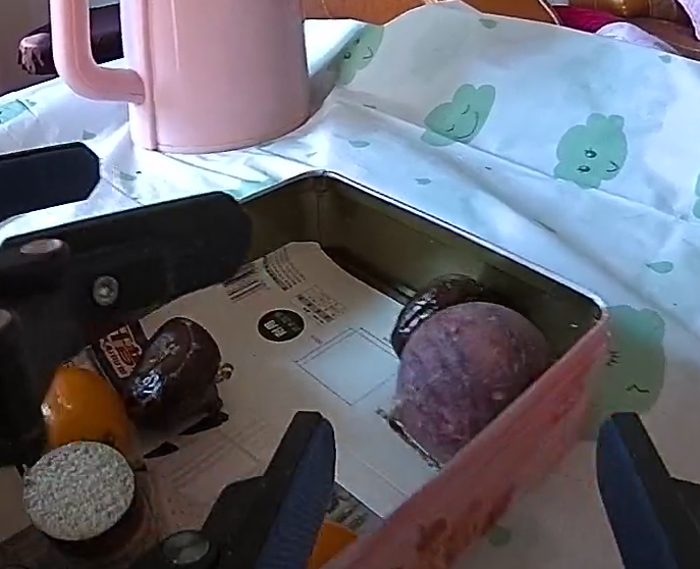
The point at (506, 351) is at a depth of 167 mm.
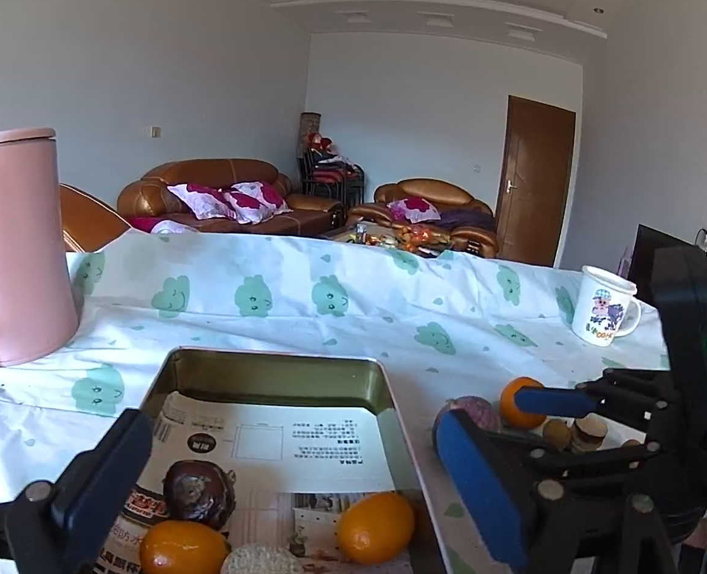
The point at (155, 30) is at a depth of 2106 mm.
